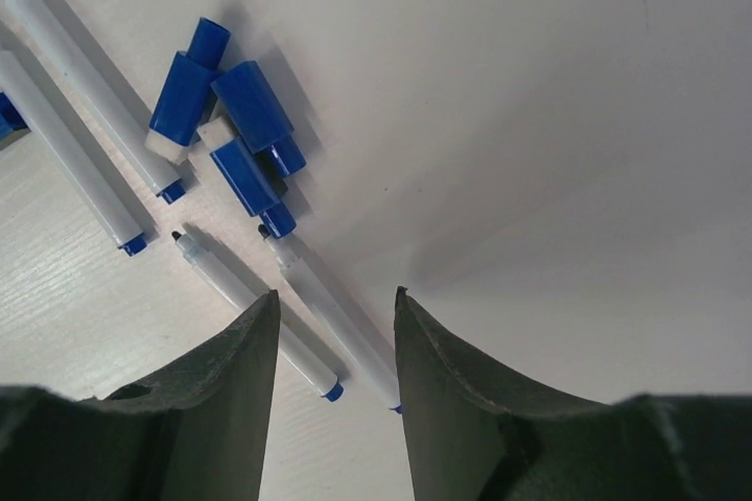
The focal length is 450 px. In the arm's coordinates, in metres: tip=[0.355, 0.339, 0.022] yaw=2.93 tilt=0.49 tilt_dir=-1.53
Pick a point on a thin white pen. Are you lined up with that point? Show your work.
Thin white pen: pixel (33, 20)
Going straight down, the gripper lands at: (340, 286)
Error right in the picture ≈ -0.090 m
Error up in the picture ≈ 0.084 m
Picture right, in the arm's axes = (cos(yaw), sin(yaw)) = (cos(2.93), sin(2.93)) = (-0.978, 0.210)
Picture up, in the arm's axes = (-sin(yaw), cos(yaw)) = (-0.210, -0.978)
Move = error right · picture right + error up · picture up = -0.090 · (-0.978, 0.210) + 0.084 · (-0.210, -0.978) = (0.070, -0.101) m
Target = tip + move = (0.355, 0.339) + (0.070, -0.101) = (0.425, 0.238) m
Length of the move = √(0.070² + (-0.101)²) = 0.123 m
Lined up (within 0.02 m)? 0.123 ≥ 0.02, so no
